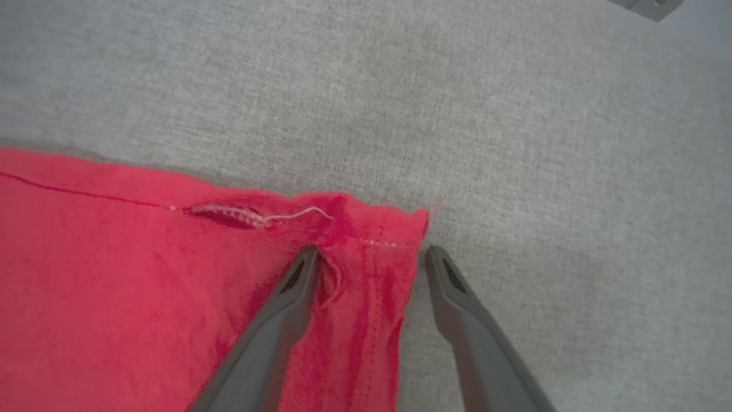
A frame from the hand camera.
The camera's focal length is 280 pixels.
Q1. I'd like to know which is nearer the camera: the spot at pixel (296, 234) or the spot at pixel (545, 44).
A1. The spot at pixel (296, 234).

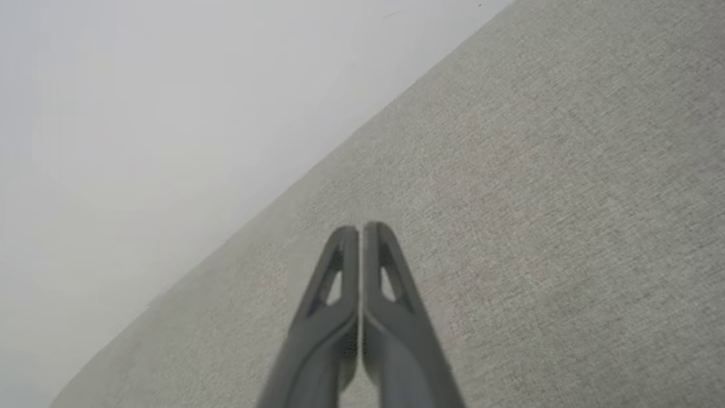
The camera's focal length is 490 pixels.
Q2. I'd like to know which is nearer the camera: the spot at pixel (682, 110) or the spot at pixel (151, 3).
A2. The spot at pixel (682, 110).

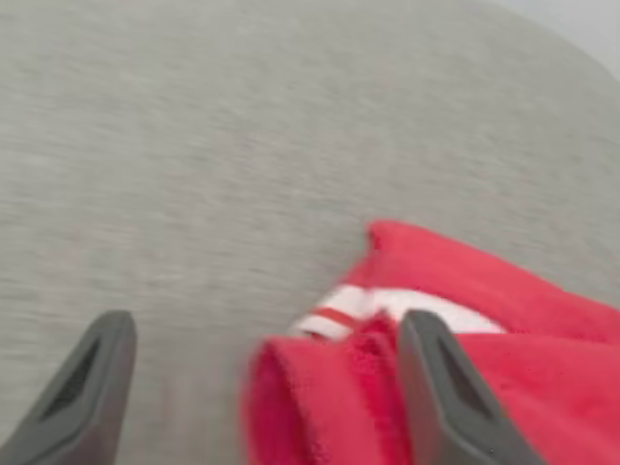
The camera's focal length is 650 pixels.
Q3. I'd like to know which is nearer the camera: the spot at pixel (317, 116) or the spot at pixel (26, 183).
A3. The spot at pixel (26, 183).

